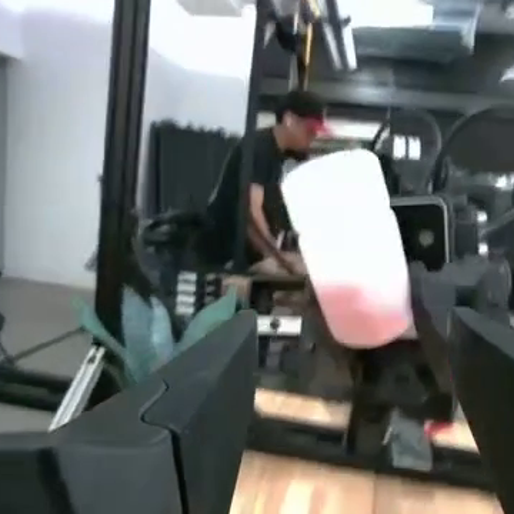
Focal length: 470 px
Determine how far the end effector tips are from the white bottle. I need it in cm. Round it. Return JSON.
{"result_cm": 8}
